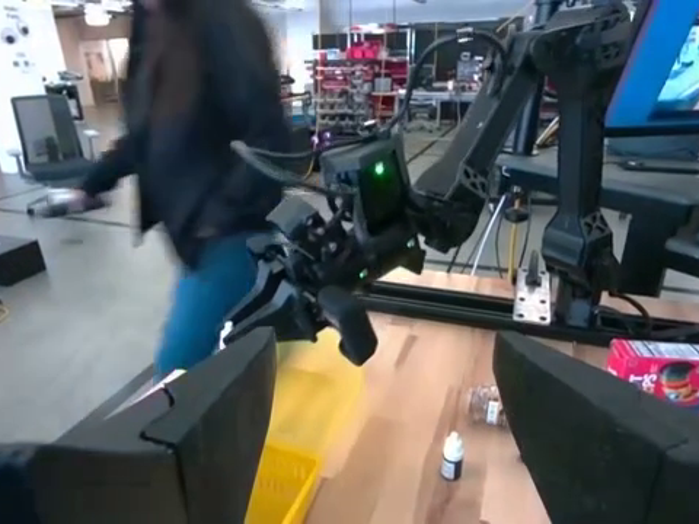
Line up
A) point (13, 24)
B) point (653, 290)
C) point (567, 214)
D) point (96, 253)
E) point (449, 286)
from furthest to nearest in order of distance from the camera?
point (13, 24) > point (96, 253) > point (653, 290) > point (449, 286) > point (567, 214)

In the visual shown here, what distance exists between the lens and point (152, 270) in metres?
2.97

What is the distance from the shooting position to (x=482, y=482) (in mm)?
437

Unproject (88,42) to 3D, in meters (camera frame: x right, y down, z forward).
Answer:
(-2.995, -2.508, 5.332)

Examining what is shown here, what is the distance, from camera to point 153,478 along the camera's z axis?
5.2 cm

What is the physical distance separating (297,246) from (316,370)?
0.25m

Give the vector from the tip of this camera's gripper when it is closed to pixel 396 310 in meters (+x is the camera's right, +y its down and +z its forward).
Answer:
(0.064, 0.055, 0.618)

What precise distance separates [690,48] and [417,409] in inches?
29.17

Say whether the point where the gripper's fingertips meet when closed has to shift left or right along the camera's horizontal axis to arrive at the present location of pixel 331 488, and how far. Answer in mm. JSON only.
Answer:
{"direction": "left", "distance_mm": 26}

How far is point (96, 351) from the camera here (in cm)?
216.8

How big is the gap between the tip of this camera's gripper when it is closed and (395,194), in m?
0.33

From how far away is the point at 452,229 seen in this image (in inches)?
18.10

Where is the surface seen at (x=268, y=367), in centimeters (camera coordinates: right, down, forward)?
(-1.7, 2.2, 9.6)

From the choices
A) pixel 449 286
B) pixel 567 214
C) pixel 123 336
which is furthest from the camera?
pixel 123 336

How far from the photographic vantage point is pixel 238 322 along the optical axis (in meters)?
0.42

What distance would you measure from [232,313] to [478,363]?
0.34 m

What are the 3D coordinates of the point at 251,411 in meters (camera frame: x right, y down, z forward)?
(-0.018, 0.027, 0.086)

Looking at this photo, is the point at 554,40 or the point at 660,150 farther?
the point at 660,150

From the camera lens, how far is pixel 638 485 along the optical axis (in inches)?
2.45

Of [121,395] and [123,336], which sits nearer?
[121,395]

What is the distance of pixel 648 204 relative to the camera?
2.723 feet

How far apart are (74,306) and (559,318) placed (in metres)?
2.63

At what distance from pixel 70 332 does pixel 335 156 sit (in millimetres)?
2391

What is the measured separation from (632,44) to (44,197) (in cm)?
483.3

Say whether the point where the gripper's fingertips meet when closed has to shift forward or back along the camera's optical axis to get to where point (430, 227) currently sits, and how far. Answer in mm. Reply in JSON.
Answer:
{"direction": "forward", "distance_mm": 350}

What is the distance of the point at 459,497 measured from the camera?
0.42 meters

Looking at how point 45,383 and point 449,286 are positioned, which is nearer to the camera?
point 449,286
